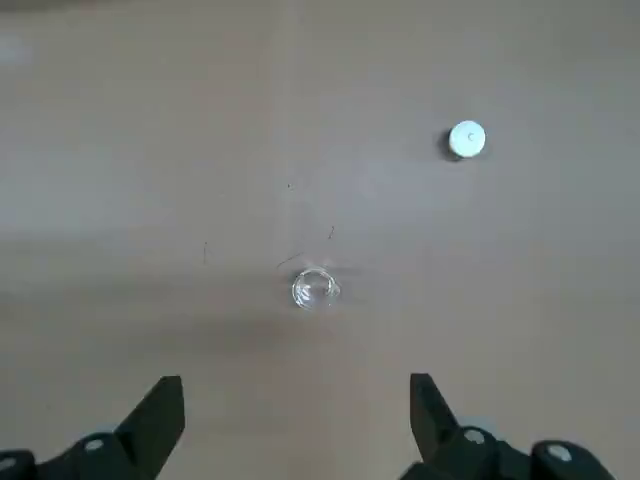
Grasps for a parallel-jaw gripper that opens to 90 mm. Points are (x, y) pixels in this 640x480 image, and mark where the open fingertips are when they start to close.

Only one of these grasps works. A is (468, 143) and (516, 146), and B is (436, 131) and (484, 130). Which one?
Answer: B

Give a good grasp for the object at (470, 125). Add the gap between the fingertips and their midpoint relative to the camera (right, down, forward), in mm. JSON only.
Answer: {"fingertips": [[448, 123], [472, 163]], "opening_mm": 71, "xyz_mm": [211, -149, 584]}

